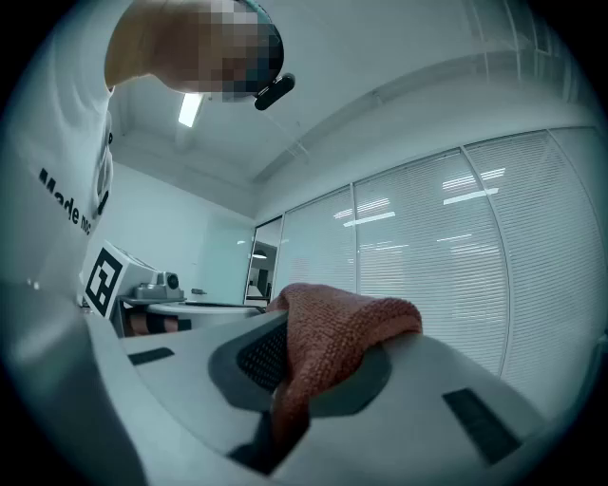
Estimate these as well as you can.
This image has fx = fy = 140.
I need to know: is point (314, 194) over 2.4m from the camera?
No.

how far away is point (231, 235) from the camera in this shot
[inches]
93.6in.

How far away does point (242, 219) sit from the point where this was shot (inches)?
101.7in.

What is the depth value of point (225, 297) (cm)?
210.1cm.

